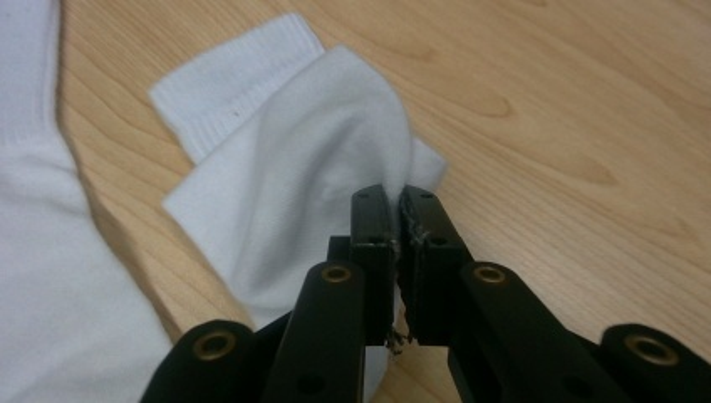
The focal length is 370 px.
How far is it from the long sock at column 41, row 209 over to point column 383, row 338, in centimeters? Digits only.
12.9

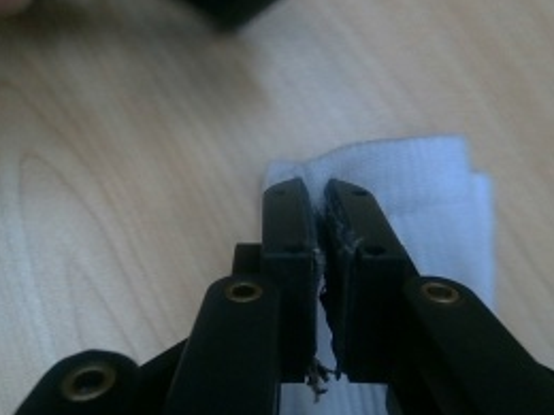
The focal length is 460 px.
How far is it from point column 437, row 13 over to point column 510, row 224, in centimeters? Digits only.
8.5

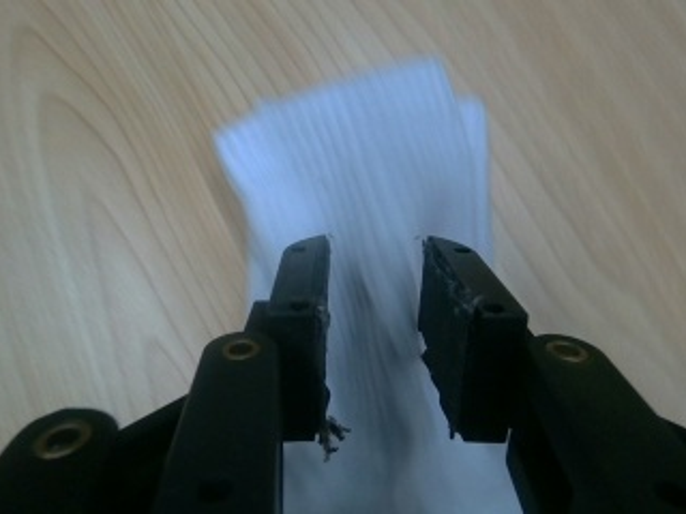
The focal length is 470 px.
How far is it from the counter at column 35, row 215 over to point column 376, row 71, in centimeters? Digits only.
11.8

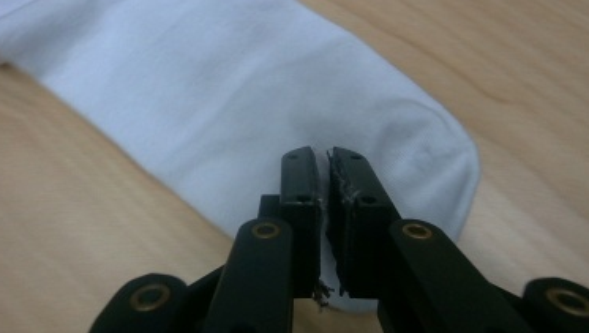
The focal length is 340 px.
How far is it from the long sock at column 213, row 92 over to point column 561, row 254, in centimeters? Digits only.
12.7

